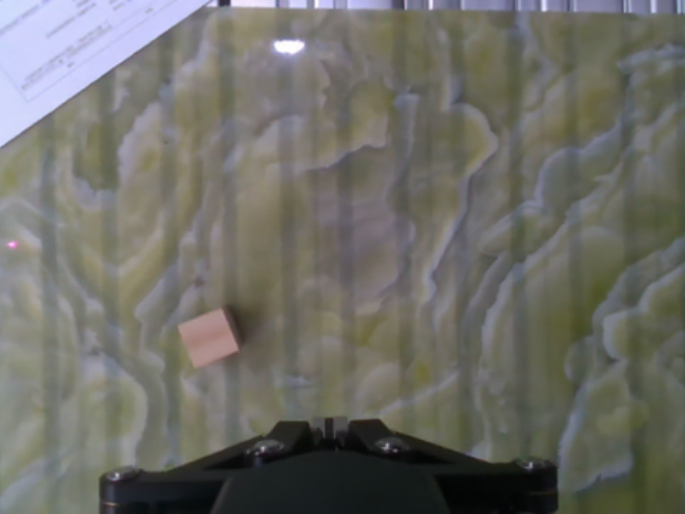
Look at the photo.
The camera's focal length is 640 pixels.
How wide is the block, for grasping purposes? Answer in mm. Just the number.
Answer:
33
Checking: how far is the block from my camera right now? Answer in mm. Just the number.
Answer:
410
